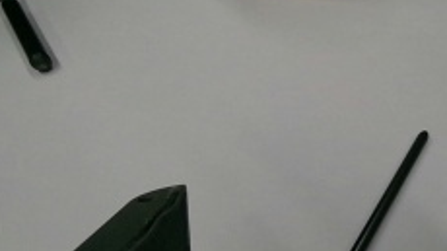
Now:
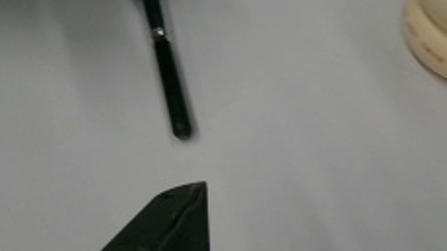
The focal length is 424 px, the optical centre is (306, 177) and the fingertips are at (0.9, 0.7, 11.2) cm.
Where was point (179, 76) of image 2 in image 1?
[32, 25]
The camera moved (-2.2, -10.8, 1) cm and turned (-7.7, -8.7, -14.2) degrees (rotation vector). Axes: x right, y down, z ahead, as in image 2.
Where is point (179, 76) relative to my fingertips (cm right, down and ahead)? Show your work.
In image 1: (32, 25)
Lens distortion: small
Corrected for the turn = (32, 25) rotated by (7.7, 8.7, 14.2) degrees = (151, -84)
Disparity in y = -84 - 76 = -160 px
Pixels from centre = -84 - 177 = -261 px
Depth = (focal length * move down - pixels from centre * move ahead) / disparity = (424 * (-10.8) - (-261) * 1) / (-160) = (-4579.2 - (-261)) / (-160) = -4318.2 / (-160) = 27.0 cm
Right of the camera = (x - centre x) * depth / focal length = (179 - 306) * 27.0 / 424 = -8.1 cm
Down from the camera = (y - centre y) * depth / focal length = (76 - 177) * 27.0 / 424 = -6.4 cm
Offset = (right, down, depth) - fingertips = (-8.1, -6.4, 27.0) - (0.9, 0.7, 11.2) = (-9.0, -7.1, 15.8) cm
If I closed now, would that point be between the fingertips? no
